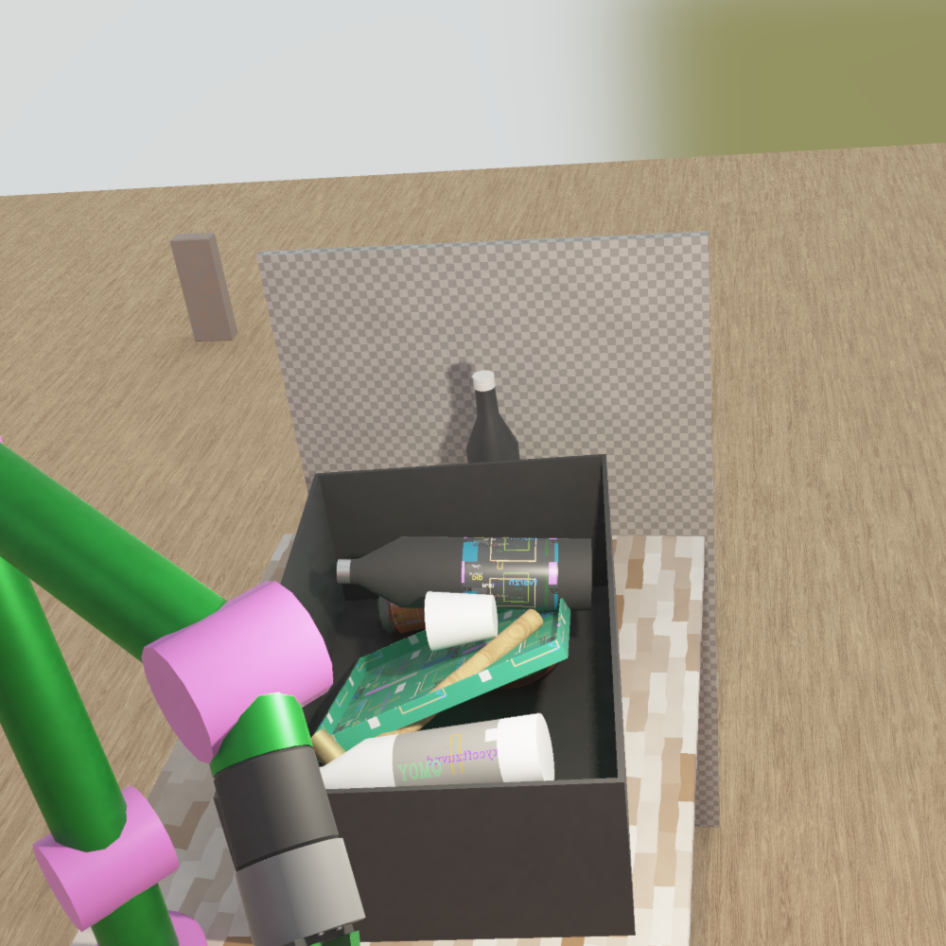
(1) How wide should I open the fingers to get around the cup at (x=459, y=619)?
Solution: ~0.06 m
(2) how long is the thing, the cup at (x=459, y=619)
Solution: ~0.08 m
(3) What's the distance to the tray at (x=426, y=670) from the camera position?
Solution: ~1.56 m
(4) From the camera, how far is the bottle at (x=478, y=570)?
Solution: ~1.51 m
